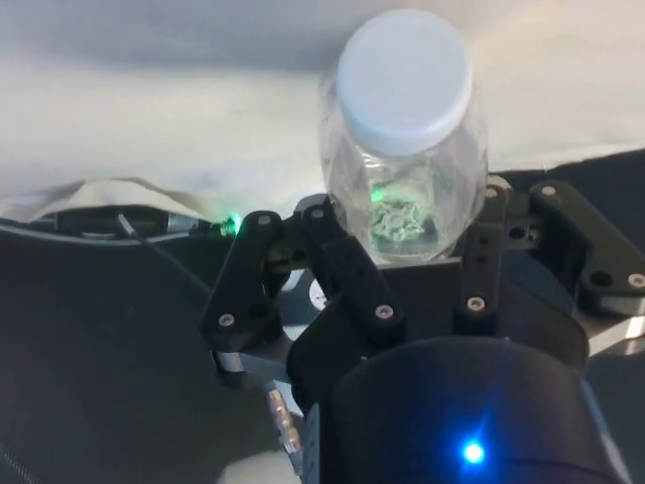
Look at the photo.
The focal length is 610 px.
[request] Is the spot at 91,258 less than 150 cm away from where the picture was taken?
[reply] Yes
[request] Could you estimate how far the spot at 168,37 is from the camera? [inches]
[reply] 8.1 in
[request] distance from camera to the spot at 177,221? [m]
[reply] 0.743 m
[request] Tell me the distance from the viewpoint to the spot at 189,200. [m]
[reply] 0.605 m
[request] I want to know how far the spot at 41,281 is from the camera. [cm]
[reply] 83.6 cm
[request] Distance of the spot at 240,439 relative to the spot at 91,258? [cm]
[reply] 33.2 cm
